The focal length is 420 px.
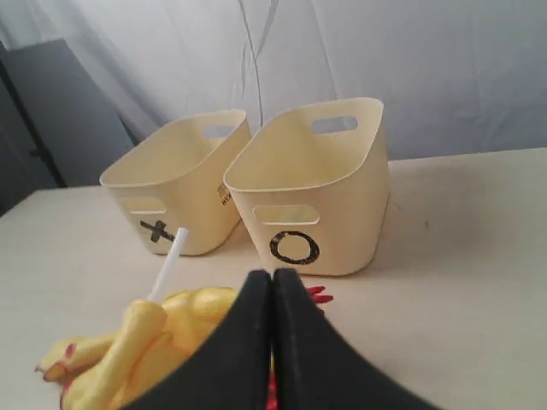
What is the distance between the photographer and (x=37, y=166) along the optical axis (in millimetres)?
1291

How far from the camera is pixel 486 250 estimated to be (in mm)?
490

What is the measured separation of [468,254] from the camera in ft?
1.616

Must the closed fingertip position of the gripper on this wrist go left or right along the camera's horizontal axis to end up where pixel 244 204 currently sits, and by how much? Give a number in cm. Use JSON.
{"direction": "left", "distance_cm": 3.1}

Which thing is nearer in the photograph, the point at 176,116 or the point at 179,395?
the point at 179,395

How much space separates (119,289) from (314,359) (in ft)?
1.996

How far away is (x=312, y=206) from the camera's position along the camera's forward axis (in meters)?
0.441

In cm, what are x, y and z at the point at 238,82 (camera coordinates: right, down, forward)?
(-7.3, -22.1, 89.3)

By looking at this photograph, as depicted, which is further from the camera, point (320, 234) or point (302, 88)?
point (302, 88)

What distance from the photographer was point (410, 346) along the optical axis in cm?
41.3

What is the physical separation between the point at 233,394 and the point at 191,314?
379 mm

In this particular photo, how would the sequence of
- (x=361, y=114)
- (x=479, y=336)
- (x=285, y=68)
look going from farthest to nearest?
1. (x=285, y=68)
2. (x=361, y=114)
3. (x=479, y=336)

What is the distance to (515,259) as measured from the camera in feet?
1.530

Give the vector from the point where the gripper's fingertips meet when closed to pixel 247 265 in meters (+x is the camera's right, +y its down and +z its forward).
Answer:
(-0.035, 0.078, 0.468)

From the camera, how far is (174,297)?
0.439 meters

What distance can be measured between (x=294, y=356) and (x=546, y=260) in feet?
1.569

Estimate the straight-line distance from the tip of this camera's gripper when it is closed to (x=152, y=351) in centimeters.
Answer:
30.5

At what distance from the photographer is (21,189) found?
4.160 feet

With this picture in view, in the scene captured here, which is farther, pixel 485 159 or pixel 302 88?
pixel 302 88

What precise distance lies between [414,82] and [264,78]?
0.292m

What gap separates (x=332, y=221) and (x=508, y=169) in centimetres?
31.7

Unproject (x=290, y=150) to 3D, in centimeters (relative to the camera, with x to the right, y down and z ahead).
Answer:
(2.8, -5.7, 66.7)

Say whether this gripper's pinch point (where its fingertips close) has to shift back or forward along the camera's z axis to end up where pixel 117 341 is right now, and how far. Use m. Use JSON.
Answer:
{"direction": "forward", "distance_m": 0.243}

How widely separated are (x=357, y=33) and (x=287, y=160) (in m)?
0.270

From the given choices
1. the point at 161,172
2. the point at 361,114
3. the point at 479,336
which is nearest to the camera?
the point at 479,336

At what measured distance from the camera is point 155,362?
0.376 metres

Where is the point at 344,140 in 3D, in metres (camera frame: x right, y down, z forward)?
(0.113, -0.073, 0.667)
